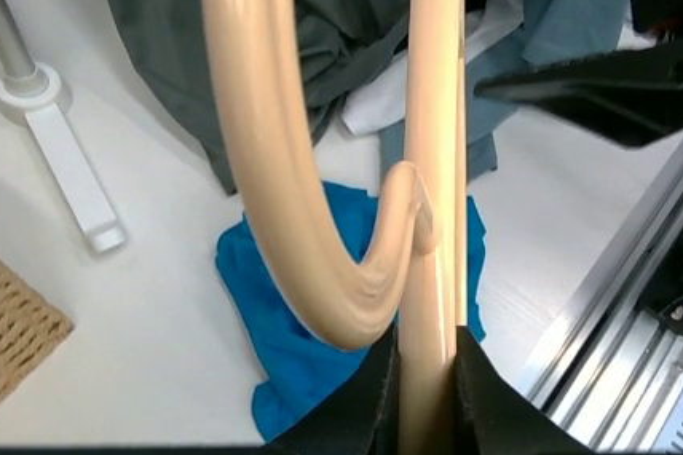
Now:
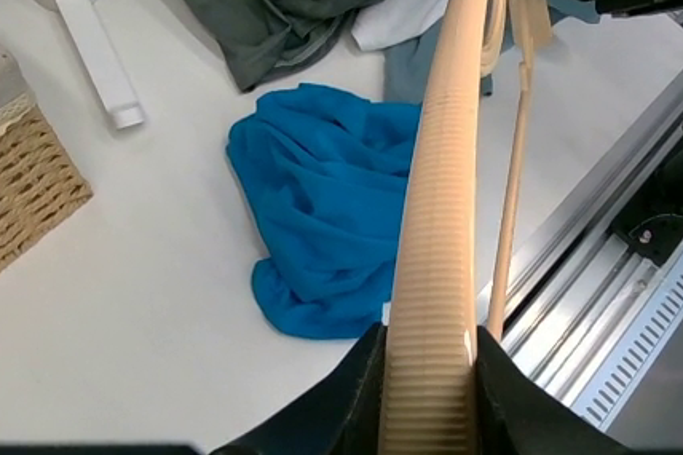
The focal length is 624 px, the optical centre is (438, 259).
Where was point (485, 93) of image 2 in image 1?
[490, 168]
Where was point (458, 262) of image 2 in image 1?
moved
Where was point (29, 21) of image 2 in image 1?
out of view
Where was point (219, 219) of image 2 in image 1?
[212, 340]
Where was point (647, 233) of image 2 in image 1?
[679, 310]
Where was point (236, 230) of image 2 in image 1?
[232, 351]
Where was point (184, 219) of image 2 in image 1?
[174, 344]
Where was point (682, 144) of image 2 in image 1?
out of view
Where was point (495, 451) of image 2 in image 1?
on the gripper
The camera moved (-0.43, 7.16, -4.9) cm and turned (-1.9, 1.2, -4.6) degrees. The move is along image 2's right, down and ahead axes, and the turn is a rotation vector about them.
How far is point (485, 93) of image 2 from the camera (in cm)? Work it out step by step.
Match in image 1: (490, 168)
Lens distortion: small
Without the rotation = (490, 168) rotated by (1.9, -1.2, 4.6) degrees = (485, 151)
Shift in y = 151 - 93 = 58 px
Pixels from centre = 151 - 259 = -108 px
Depth = (focal length * move down - pixels from centre * move ahead) / shift = (624 * 7.16 - (-108) * (-4.9)) / 58 = (4467.84 - 529.2) / 58 = 3938.64 / 58 = 67.9 cm
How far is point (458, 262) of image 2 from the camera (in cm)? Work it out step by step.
Match in image 1: it moved, so can't triangulate
Depth ≈ 12.6 cm
